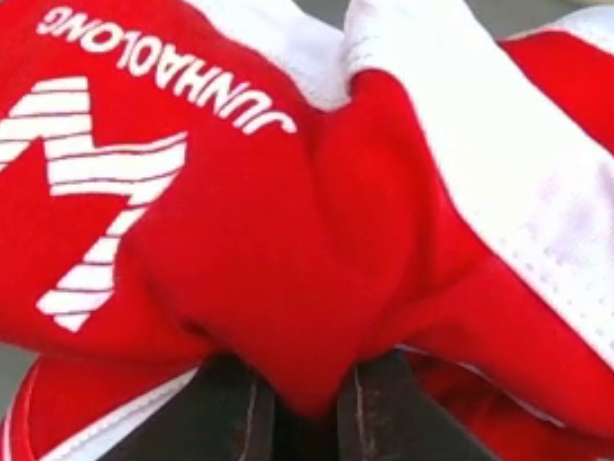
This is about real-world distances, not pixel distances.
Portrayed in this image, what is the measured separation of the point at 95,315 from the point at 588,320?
59 millimetres

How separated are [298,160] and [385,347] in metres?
0.024

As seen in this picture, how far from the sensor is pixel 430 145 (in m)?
0.114

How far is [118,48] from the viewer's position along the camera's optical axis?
133 mm

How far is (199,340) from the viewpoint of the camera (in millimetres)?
115

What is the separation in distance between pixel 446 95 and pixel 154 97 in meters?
0.039

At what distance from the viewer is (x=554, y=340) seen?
0.112 m

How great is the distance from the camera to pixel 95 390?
122 millimetres

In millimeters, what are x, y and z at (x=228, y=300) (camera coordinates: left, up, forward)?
(9, -8, 109)

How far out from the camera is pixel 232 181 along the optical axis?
0.117 metres

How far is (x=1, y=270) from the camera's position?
4.85 inches

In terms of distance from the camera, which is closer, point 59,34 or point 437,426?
point 437,426

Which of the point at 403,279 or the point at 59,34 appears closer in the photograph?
the point at 403,279

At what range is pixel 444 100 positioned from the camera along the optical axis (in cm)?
11.8

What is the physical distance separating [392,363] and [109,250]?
3.8cm

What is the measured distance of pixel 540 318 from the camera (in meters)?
0.112

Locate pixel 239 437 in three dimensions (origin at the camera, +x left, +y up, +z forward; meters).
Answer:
(0.006, -0.019, 0.092)

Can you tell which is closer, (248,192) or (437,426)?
(437,426)

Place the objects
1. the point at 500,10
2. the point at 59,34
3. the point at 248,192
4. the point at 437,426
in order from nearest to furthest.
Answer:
the point at 437,426 → the point at 248,192 → the point at 59,34 → the point at 500,10

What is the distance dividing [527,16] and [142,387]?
1.022 ft

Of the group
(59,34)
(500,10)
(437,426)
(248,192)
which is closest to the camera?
(437,426)

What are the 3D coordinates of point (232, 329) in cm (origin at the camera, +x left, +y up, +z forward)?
(0.8, -1.1, 10.8)
